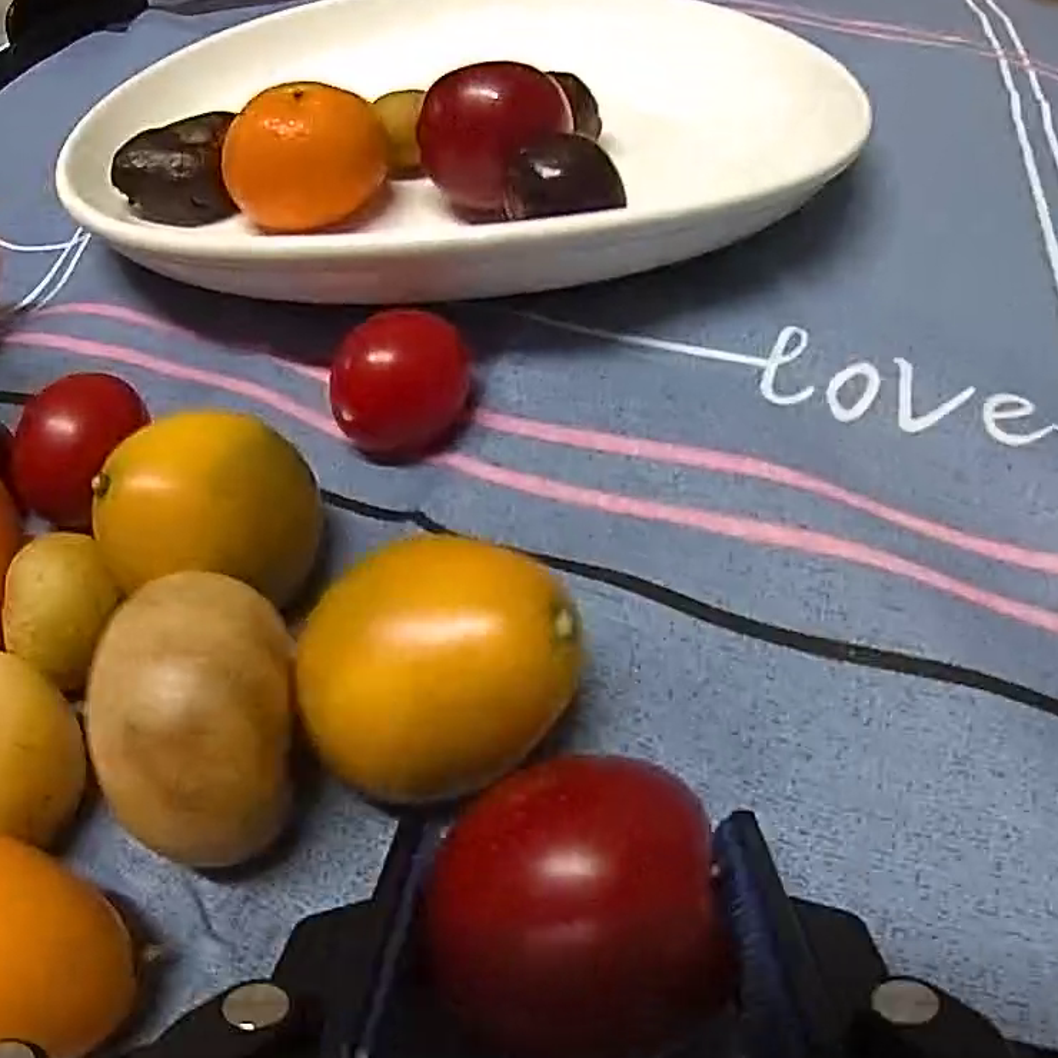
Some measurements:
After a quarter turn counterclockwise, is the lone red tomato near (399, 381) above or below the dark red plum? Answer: below
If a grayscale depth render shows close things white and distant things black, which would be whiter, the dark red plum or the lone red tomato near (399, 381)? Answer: the dark red plum
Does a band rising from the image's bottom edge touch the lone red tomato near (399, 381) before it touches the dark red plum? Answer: no
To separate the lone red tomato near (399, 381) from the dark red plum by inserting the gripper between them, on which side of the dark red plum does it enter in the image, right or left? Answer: left
